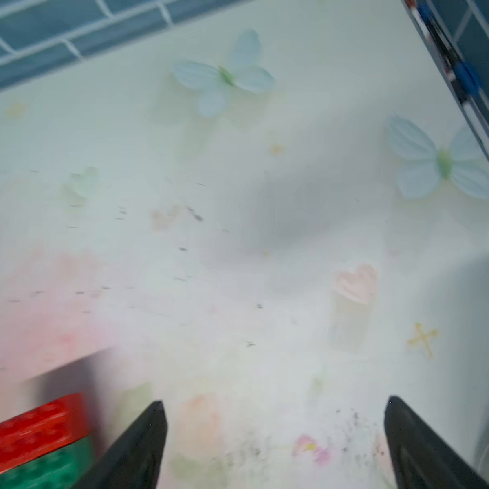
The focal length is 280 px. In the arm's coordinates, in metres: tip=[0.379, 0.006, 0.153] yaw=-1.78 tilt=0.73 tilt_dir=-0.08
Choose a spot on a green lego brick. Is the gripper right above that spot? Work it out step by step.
Green lego brick: pixel (58, 467)
Spot straight below the gripper: (288, 364)
Gap right in the image ≈ -0.164 m
Gap up in the image ≈ -0.065 m
Image right, in the arm's axes = (cos(yaw), sin(yaw)) = (cos(-1.78), sin(-1.78)) = (-0.208, -0.978)
Image up, in the arm's axes = (-sin(yaw), cos(yaw)) = (0.978, -0.208)
Move = gap right * image right + gap up * image up = -0.164 * (-0.208, -0.978) + (-0.065) * (0.978, -0.208) = (-0.029, 0.174) m
Goal = tip + move = (0.379, 0.006) + (-0.029, 0.174) = (0.350, 0.180) m
Distance to move = sqrt((-0.029)^2 + 0.174^2) = 0.176 m
Lined up (within 0.02 m)? 0.176 >= 0.02, so no
